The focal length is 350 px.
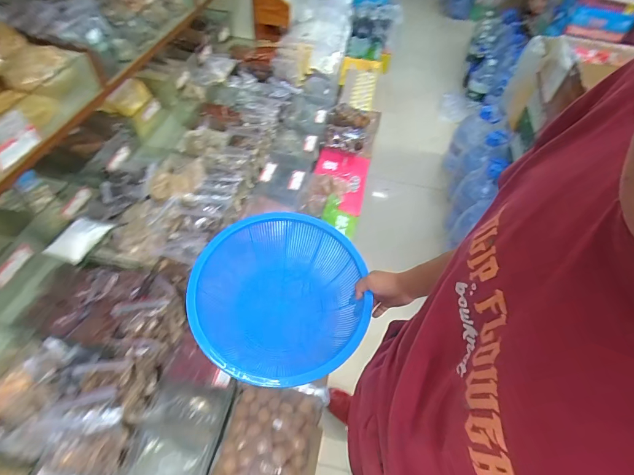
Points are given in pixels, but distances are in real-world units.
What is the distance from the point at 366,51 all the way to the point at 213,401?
6.578 feet

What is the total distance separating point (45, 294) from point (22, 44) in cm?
49.8

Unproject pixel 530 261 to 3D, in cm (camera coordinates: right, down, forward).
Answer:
(14.8, 1.7, 24.3)

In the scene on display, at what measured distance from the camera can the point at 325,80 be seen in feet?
4.937

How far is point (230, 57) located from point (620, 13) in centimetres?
196.8

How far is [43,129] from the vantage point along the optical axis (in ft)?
2.162

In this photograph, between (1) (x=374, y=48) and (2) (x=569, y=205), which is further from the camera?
(1) (x=374, y=48)

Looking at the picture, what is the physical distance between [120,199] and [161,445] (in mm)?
568

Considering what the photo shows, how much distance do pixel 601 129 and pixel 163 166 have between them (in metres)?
1.019

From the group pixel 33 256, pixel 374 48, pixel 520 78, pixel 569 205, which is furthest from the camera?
pixel 374 48

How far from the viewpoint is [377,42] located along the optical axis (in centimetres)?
206.1

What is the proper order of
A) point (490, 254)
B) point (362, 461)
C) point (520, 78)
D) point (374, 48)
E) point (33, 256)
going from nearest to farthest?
point (490, 254)
point (362, 461)
point (33, 256)
point (520, 78)
point (374, 48)

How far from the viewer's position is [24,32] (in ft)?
2.235

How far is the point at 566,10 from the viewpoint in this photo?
6.362ft

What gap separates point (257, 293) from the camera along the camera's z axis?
2.540 ft

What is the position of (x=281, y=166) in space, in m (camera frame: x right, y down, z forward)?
(-0.120, -0.243, 1.194)

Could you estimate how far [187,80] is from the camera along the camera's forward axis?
1.215 meters

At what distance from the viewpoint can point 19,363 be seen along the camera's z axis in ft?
2.327

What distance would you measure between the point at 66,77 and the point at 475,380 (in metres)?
0.808

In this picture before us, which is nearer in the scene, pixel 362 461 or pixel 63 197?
pixel 362 461

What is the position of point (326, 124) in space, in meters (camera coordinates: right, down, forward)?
(0.036, -0.429, 1.337)

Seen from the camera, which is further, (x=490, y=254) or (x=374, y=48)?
(x=374, y=48)

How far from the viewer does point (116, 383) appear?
65.2cm
